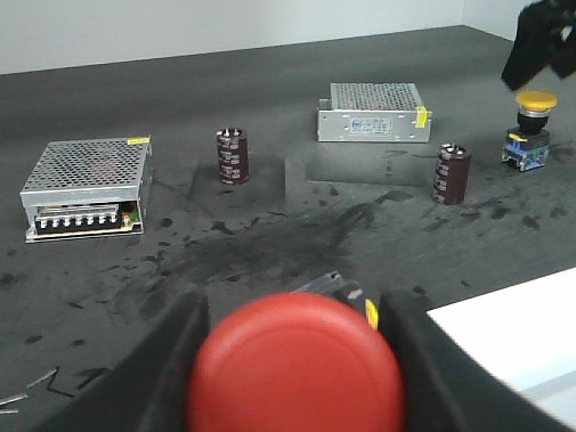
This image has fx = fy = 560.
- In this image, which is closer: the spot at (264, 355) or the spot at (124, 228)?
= spot at (264, 355)
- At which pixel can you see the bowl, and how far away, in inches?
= not in the image
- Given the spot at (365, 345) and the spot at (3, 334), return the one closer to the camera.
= spot at (365, 345)
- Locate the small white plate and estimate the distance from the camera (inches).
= no small white plate in this image
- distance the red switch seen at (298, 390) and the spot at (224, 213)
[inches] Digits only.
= 17.1
